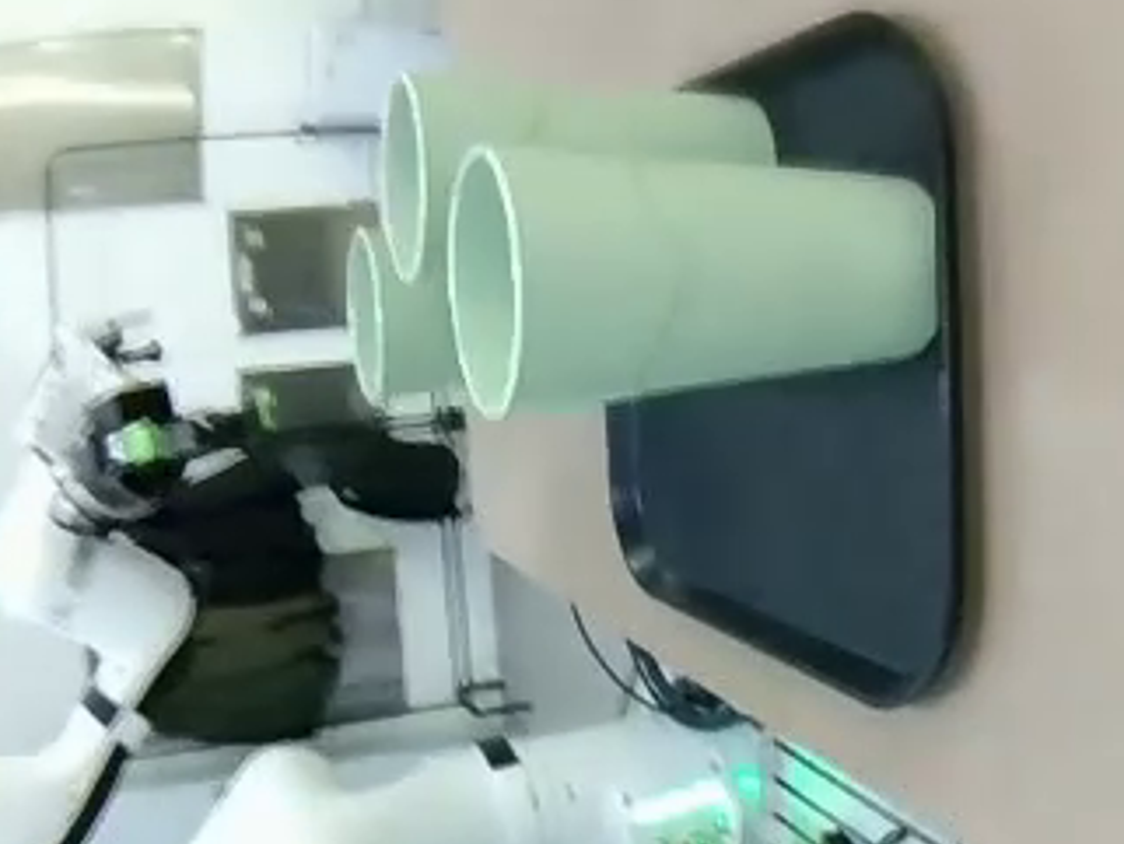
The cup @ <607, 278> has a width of 7.2 centimeters.
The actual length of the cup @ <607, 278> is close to 16.9 centimeters.
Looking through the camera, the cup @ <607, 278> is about 36.9 centimeters away.
